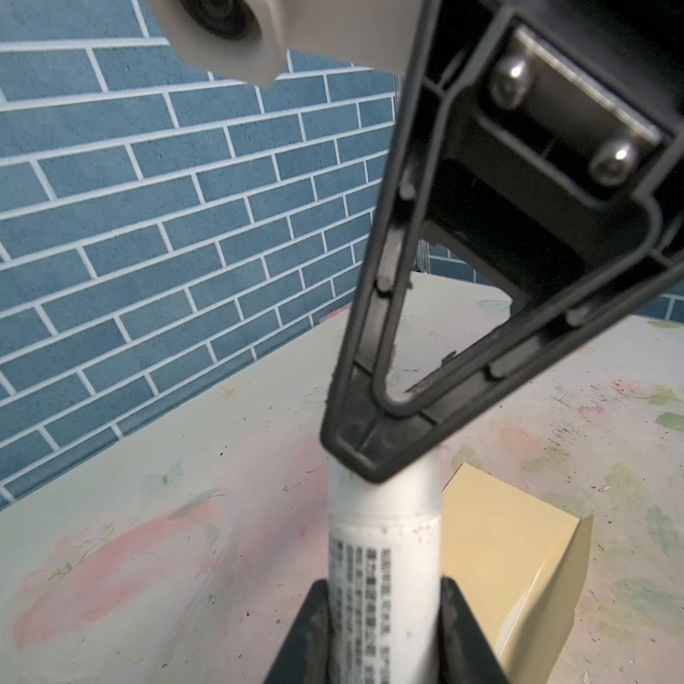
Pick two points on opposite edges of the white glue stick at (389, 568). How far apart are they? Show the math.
Real size ~ 2.3 cm
Edges: (329, 568), (440, 569)
Size in pixels = sqrt((440 - 329)**2 + (569 - 568)**2) = 111 px
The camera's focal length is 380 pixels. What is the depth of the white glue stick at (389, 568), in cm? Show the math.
Distance = focal length * real size / size in pixels = 380 * 2.3 / 111 = 7.9 cm
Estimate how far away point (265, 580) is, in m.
0.32
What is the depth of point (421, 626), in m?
0.08
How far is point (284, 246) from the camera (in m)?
0.63
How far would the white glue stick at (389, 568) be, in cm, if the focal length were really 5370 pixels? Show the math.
Distance = focal length * real size / size in pixels = 5370 * 2.3 / 111 = 111.3 cm
